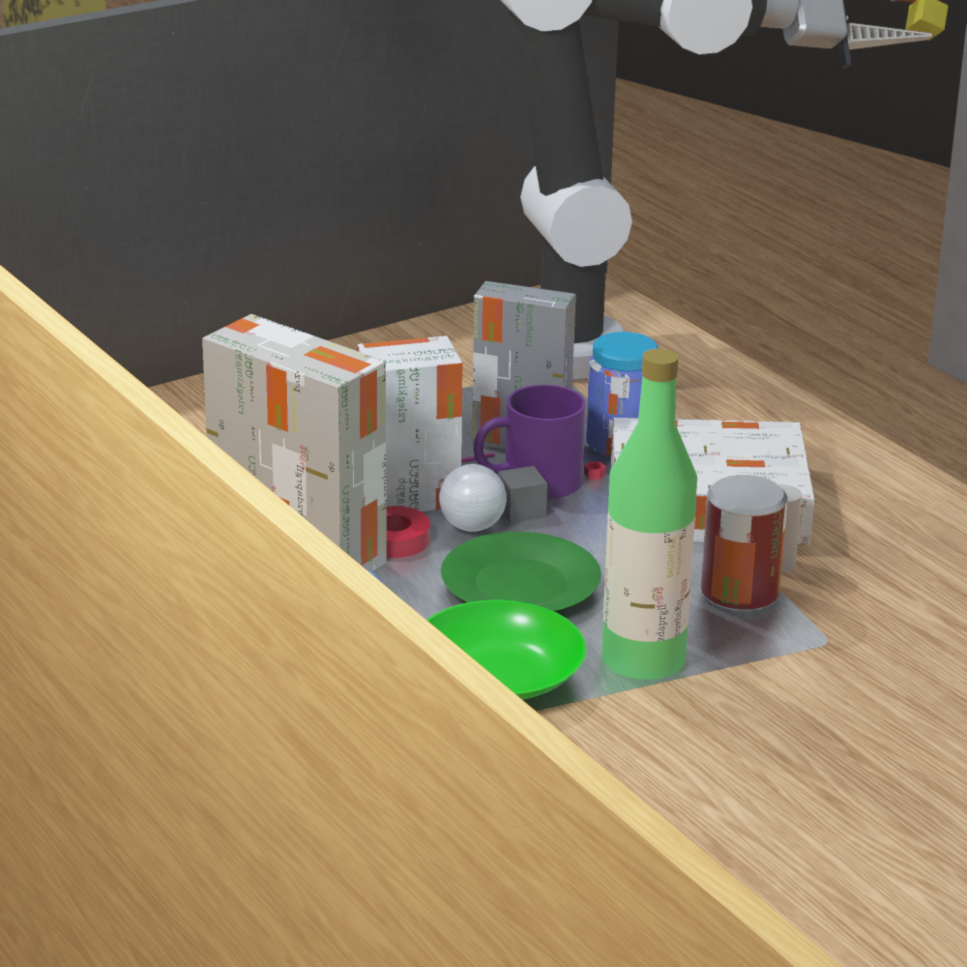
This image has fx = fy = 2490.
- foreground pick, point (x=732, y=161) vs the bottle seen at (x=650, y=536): The bottle seen at (x=650, y=536)
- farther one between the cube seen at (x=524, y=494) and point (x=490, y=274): Point (x=490, y=274)
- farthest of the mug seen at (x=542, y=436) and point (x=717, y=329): Point (x=717, y=329)
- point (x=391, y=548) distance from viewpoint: 2.39 meters
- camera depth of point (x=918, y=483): 2.54 meters
